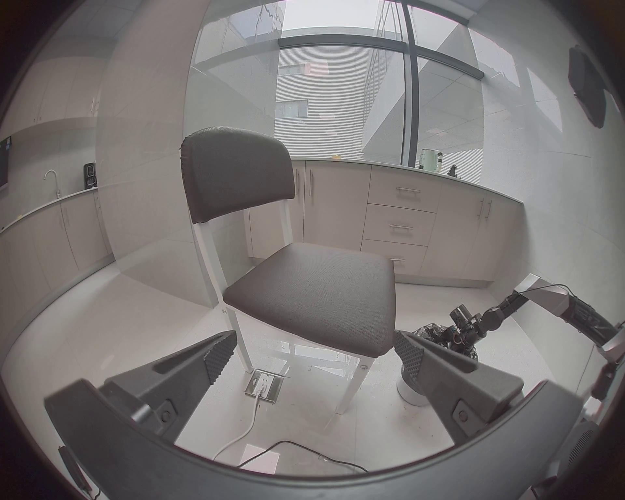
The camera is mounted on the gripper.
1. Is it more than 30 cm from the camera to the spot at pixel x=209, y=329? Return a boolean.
true
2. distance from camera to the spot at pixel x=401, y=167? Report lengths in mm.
approximately 812 mm
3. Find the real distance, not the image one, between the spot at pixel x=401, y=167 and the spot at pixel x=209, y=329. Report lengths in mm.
approximately 1335 mm
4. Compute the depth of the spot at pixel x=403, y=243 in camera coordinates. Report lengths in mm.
approximately 992 mm
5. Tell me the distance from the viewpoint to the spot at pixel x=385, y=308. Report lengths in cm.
approximately 31.4 cm
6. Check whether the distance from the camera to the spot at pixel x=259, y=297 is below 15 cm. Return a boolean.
false
